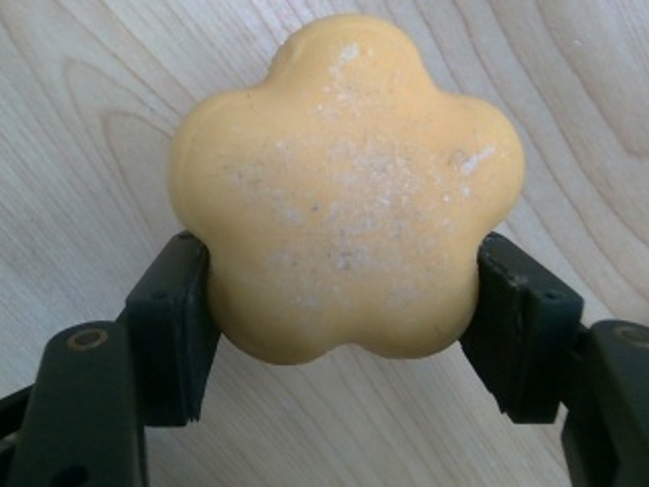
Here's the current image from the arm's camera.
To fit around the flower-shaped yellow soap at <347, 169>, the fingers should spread 58 millimeters.
